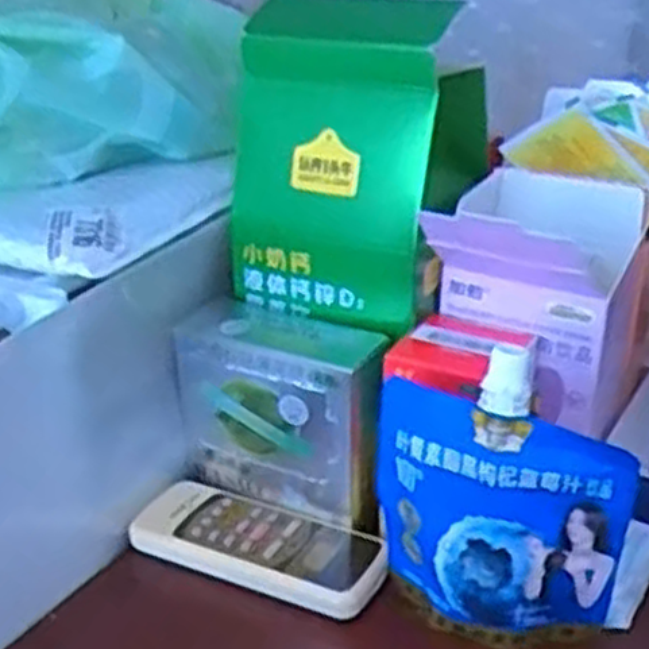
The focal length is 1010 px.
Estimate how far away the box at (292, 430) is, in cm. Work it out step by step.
Opposite edges: (176, 327), (373, 532)
Actual size ≈ 15.1 cm
Size in the image = √((373 - 176)² + (532 - 327)²) = 284 px
Distance = focal length · actual size / size in the image = 1010 · 15.1 / 284 = 53.7 cm
